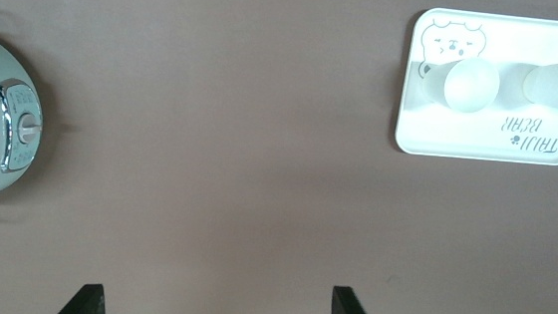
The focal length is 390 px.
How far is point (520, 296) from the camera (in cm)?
69.6
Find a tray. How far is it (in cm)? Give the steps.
Location: (463, 144)
Edges: (475, 159), (487, 13)
Size in pixels = √((487 - 475)² + (159 - 13)²) = 146 px
Actual size ≈ 22.6 cm
Depth = focal length × actual size / size in pixels = 390 × 22.6 / 146 = 60.4 cm
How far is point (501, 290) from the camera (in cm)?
69.2
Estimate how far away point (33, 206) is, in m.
0.619
